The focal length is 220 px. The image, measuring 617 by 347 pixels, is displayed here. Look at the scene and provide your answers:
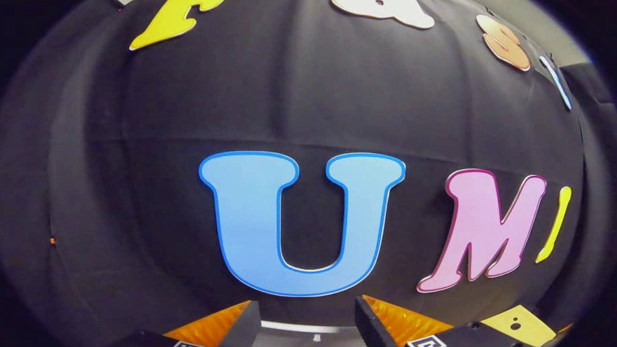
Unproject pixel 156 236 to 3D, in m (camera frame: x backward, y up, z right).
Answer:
(-0.374, -0.151, -0.337)

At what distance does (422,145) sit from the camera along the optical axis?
1.114ft

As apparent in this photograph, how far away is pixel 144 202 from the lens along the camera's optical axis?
14.24 inches

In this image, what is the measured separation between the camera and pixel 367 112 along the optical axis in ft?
1.128

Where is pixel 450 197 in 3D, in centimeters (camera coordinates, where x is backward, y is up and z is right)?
(-33.7, -4.5, 26.4)

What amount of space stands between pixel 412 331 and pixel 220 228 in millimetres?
361

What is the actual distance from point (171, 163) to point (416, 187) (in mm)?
451

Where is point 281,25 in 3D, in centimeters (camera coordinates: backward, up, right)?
(-33.7, 34.0, -5.4)

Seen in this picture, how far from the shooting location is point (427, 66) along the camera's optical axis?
330 millimetres

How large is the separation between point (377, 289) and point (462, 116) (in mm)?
431

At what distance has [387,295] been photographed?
0.372 meters

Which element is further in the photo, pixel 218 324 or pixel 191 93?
pixel 191 93

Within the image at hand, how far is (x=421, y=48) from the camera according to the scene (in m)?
0.328

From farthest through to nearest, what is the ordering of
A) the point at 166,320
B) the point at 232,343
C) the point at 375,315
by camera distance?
the point at 166,320 → the point at 375,315 → the point at 232,343

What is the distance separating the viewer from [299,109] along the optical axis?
34.8 cm

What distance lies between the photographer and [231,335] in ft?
0.237

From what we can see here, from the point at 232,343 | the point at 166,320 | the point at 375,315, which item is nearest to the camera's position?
the point at 232,343

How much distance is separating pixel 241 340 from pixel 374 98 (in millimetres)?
392

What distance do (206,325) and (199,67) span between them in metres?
0.451

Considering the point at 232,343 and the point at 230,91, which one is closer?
the point at 232,343

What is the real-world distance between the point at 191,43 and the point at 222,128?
0.839ft

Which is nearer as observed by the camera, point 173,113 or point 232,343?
point 232,343

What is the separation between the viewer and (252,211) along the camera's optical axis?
1.161ft
